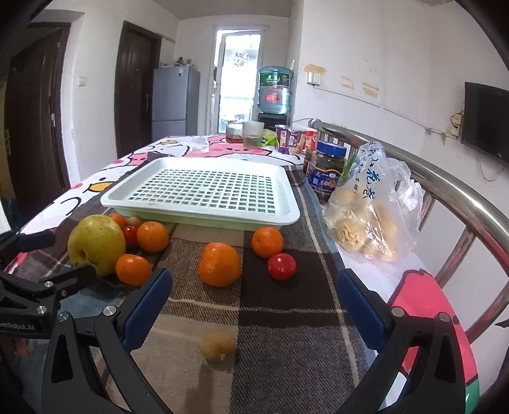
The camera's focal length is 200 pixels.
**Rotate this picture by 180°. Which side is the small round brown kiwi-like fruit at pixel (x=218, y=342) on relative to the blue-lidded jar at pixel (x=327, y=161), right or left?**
right

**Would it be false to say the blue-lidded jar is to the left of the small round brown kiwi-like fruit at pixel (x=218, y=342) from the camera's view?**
yes

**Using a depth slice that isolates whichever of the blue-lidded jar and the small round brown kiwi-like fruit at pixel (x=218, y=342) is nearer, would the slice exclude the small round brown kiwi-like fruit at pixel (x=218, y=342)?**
no

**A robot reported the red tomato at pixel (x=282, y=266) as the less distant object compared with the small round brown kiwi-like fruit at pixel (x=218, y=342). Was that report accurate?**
no

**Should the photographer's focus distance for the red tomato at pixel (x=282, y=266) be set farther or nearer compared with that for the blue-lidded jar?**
nearer

